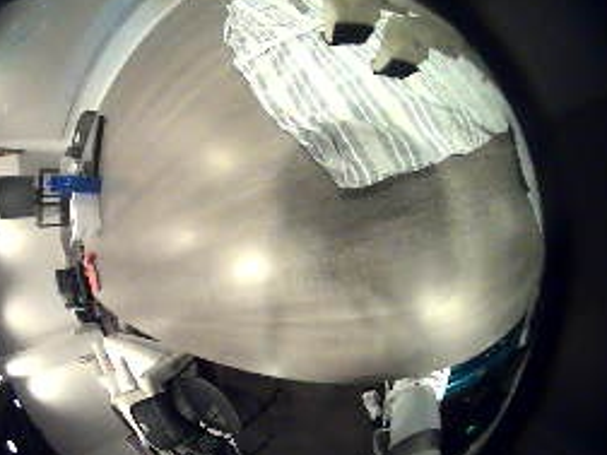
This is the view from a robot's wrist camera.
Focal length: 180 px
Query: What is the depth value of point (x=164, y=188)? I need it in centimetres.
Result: 28.8 centimetres.
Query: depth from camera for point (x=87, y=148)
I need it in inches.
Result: 18.4 inches.
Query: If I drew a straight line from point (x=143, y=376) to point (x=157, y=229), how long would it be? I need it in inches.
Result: 48.6 inches.
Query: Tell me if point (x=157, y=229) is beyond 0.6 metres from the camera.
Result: No.
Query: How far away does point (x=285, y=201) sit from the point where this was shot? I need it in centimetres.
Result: 23.1 centimetres.
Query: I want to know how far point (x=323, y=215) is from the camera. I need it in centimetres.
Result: 22.1 centimetres.
